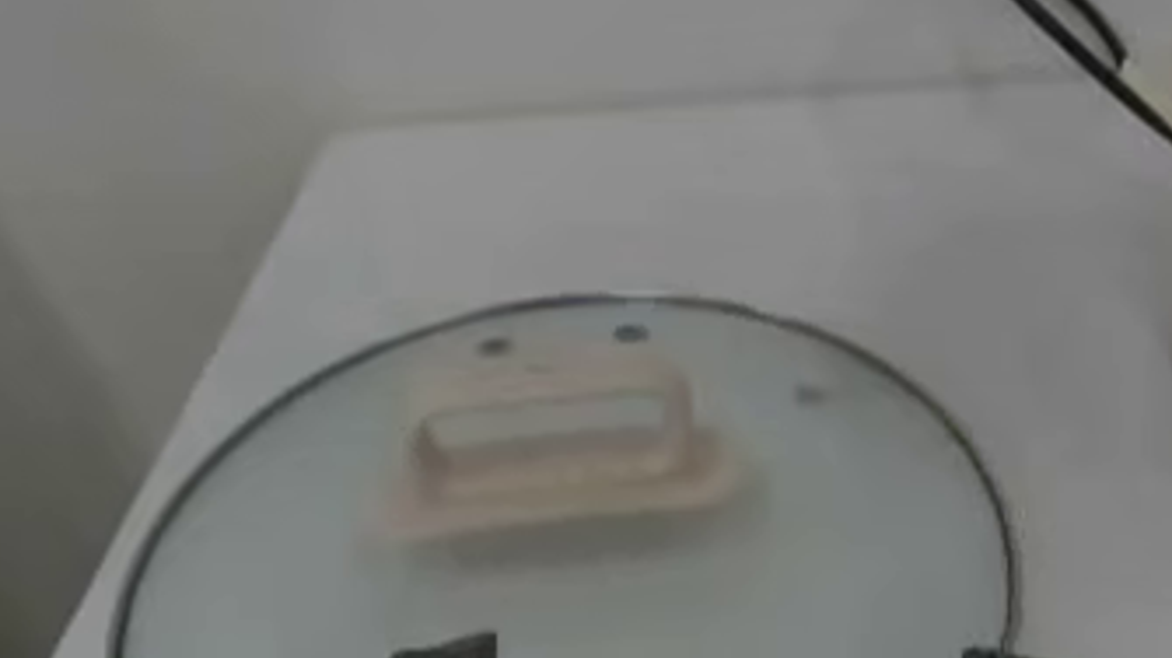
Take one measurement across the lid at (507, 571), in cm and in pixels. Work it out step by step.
True span ≈ 28.7 cm
Edges: (113, 639), (996, 487)
Span in pixels = √((996 - 113)² + (639 - 487)²) = 896 px
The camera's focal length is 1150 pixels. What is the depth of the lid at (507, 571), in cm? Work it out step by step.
Distance = focal length × true span / span in pixels = 1150 × 28.7 / 896 = 36.8 cm
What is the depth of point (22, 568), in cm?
84.9
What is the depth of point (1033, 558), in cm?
36.7
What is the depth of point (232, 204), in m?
0.674
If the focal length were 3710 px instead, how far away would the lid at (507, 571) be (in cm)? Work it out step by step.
Distance = focal length × true span / span in pixels = 3710 × 28.7 / 896 = 118.8 cm
